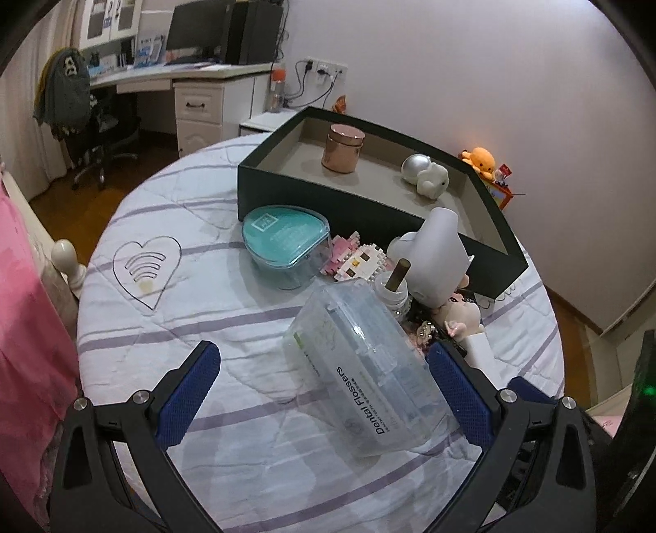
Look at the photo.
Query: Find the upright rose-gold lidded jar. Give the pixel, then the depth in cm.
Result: (344, 147), 27.9 centimetres
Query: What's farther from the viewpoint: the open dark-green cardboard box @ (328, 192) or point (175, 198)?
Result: Point (175, 198).
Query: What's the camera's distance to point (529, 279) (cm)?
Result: About 26.8 centimetres.
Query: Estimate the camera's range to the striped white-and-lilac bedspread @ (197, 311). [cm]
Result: About 15.1 centimetres.
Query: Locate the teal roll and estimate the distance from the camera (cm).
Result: No teal roll in view, so I can't say.
